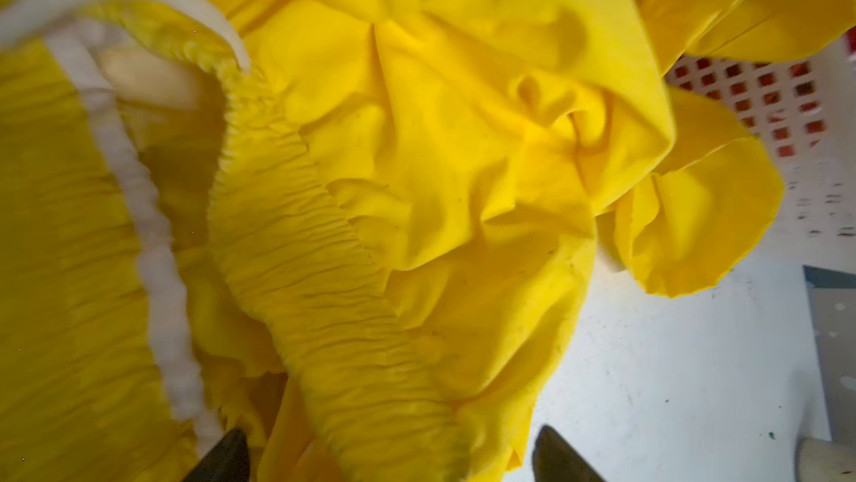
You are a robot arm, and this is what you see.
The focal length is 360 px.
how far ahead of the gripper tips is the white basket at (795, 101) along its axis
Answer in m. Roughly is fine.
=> about 0.14 meters
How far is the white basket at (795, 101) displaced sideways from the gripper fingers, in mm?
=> right 228 millimeters
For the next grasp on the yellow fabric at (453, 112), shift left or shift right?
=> right
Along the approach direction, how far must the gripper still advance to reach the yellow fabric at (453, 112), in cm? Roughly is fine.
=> about 9 centimeters
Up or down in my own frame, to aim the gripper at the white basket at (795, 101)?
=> up
